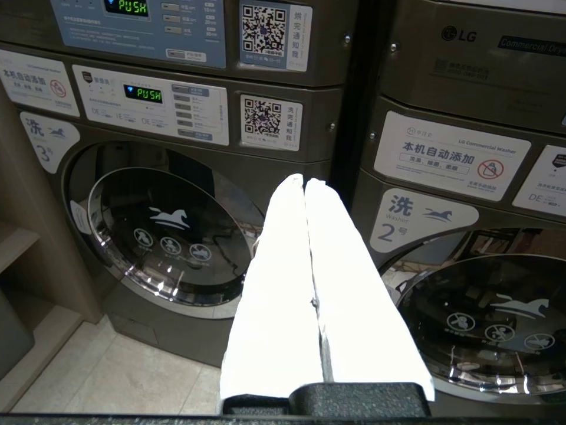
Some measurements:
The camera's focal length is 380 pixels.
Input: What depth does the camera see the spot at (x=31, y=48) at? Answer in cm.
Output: Approx. 63.9cm.
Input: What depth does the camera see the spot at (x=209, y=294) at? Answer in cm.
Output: Approx. 99.7cm.
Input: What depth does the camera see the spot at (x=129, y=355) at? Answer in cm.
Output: Approx. 127.6cm.
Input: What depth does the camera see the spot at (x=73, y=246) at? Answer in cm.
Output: Approx. 108.0cm.
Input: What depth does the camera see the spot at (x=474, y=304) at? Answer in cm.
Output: Approx. 76.2cm.
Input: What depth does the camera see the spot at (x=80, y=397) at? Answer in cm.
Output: Approx. 116.7cm.
